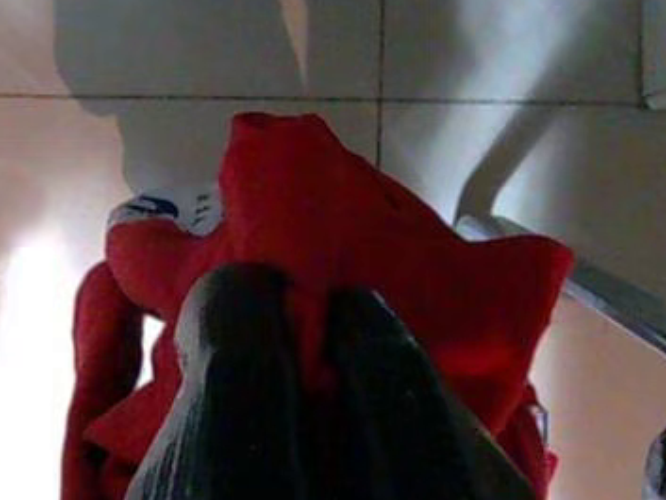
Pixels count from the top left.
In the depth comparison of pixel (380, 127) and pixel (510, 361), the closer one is pixel (510, 361).
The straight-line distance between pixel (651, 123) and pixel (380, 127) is 22 cm.
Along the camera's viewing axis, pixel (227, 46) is 62 cm out.
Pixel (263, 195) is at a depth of 11 cm.
